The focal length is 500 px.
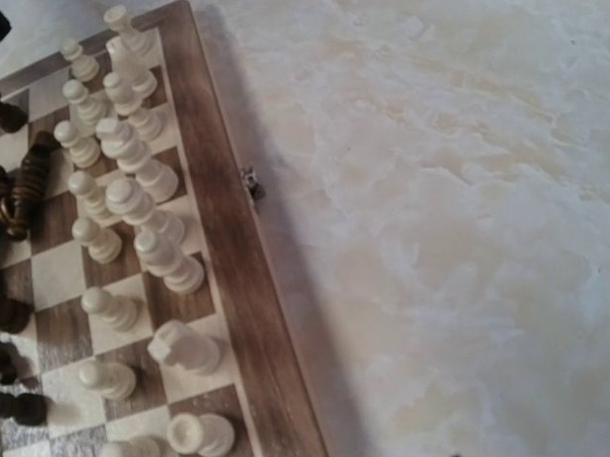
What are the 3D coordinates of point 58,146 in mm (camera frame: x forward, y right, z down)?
(263, -138, -46)

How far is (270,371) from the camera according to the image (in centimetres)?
19.4

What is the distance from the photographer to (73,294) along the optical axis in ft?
0.733

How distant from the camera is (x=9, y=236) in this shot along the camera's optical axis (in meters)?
0.232

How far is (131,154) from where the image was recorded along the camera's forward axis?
0.663 ft

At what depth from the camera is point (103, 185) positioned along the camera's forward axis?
24.7cm

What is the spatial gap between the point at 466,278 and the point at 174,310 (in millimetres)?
130

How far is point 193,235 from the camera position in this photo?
0.225 meters

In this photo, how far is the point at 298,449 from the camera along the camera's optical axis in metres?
0.180

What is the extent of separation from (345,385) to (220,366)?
0.055m

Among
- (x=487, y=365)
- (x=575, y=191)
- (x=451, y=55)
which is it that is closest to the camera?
(x=487, y=365)

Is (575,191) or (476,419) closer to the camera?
(476,419)

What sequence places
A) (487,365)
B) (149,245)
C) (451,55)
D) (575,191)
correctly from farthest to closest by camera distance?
(451,55), (575,191), (487,365), (149,245)

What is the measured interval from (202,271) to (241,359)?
0.042 m

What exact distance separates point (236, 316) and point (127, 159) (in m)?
0.080

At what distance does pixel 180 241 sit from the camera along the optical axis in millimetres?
225

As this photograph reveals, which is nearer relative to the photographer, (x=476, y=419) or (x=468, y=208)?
(x=476, y=419)

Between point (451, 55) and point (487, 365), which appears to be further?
point (451, 55)

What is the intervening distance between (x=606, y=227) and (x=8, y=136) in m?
0.333

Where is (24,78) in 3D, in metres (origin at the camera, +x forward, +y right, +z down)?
(0.296, -0.184, -0.099)

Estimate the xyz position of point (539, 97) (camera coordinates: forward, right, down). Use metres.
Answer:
(0.251, 0.126, -0.070)

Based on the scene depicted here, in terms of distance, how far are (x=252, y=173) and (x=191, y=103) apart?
5.2 cm

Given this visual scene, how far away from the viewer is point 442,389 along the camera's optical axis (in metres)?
0.203
